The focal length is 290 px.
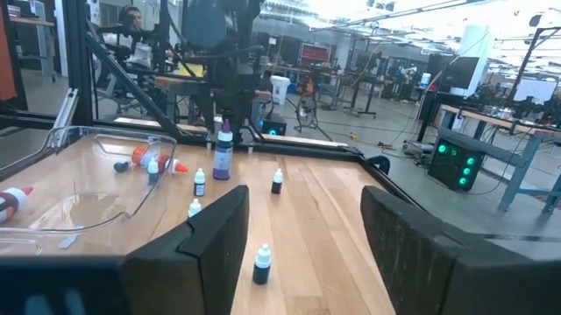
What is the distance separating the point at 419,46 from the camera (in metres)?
4.644

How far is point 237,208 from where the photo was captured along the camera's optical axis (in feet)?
0.281

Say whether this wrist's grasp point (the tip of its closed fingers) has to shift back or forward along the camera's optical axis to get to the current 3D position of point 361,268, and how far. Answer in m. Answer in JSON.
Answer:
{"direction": "forward", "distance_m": 0.275}

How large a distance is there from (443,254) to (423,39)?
5.446 meters

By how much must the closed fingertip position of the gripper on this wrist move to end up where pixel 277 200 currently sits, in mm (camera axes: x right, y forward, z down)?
(-16, 418, 62)

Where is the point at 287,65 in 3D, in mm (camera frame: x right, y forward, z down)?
(106, 4669, -1507)

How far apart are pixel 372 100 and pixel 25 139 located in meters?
4.907

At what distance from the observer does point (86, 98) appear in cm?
68.1

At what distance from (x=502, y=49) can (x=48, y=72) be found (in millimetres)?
6332

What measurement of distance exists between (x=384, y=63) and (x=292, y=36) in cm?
162.7

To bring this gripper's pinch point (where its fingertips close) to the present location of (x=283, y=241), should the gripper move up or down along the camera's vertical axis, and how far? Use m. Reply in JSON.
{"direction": "down", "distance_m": 0.105}

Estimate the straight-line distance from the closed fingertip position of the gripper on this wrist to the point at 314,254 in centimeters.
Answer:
31.3

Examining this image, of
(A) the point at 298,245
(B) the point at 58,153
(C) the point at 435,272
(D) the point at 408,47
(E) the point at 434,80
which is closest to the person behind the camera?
(C) the point at 435,272

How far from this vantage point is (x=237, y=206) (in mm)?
86

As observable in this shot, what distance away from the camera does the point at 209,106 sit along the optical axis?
1.674ft

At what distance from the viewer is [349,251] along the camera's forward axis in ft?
1.365

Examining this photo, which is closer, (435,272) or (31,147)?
(435,272)

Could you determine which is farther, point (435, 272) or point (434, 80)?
point (434, 80)

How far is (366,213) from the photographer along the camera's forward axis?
0.332ft

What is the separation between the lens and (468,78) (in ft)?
11.682

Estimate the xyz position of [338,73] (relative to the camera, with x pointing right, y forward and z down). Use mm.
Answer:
(990, 4847, -1432)

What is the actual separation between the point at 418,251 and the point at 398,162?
14.122ft

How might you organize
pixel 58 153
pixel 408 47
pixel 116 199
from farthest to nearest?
pixel 408 47
pixel 58 153
pixel 116 199

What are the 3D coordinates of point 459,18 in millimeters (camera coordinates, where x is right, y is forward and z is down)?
(2742, 4316, -2119)

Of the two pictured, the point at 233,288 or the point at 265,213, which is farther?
the point at 265,213

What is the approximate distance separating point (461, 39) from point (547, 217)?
272.8 centimetres

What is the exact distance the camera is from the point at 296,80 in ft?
15.547
